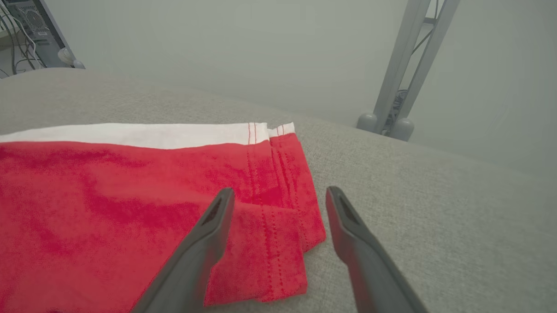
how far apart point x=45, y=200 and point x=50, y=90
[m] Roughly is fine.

about 0.31m

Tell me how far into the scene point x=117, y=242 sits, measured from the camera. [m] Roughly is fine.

about 0.12m

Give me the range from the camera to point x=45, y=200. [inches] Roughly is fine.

about 5in

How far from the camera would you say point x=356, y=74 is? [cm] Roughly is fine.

about 49cm

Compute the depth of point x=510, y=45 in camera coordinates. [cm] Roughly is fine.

about 36cm

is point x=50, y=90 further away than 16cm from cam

yes

